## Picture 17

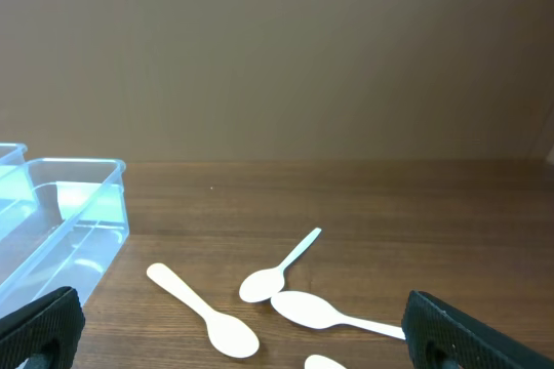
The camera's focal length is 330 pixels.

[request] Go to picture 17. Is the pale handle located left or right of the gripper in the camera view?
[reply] left
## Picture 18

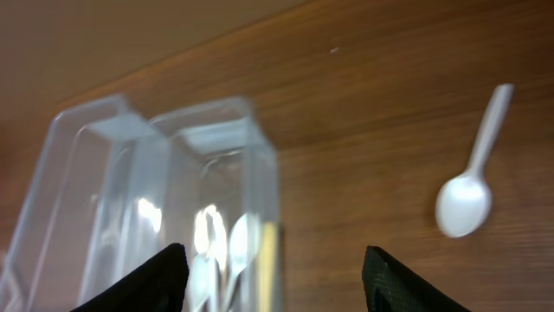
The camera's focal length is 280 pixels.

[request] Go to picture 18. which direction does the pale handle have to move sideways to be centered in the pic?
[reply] left
